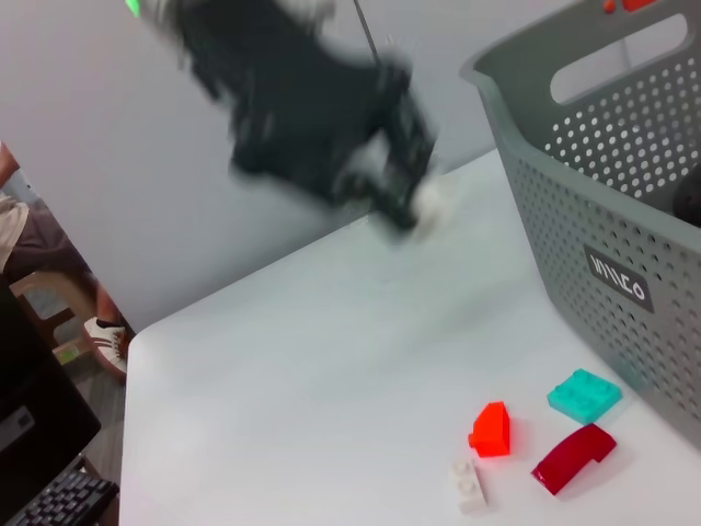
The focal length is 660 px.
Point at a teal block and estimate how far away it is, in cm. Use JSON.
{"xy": [585, 395], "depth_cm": 40.5}
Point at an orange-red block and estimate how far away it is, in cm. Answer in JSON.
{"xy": [487, 438], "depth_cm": 39.8}
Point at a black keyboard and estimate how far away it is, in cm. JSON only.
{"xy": [73, 501], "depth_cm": 82.7}
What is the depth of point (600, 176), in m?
0.505
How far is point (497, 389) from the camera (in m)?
0.449
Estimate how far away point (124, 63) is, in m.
0.648
